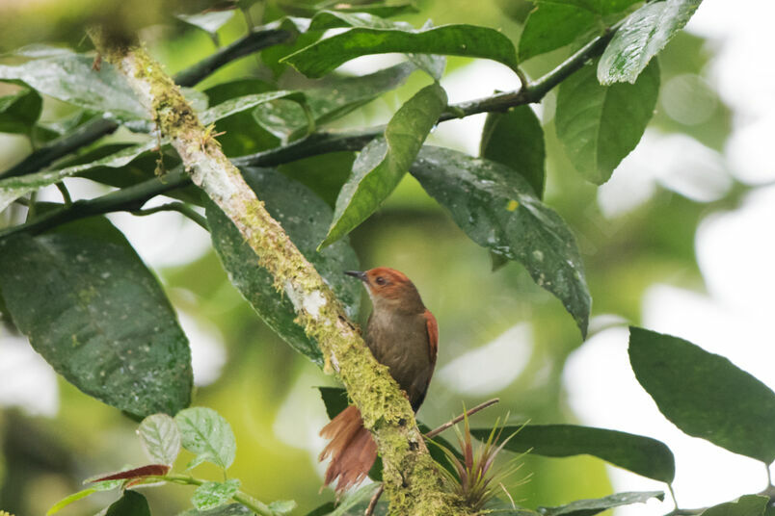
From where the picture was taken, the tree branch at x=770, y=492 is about 31 in away.
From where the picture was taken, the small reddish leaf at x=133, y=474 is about 27 in away.
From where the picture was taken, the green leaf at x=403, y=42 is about 28 in away.
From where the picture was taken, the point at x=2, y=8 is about 27 in away.
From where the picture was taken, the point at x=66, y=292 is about 32 in away.
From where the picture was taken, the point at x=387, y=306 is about 40 in away.
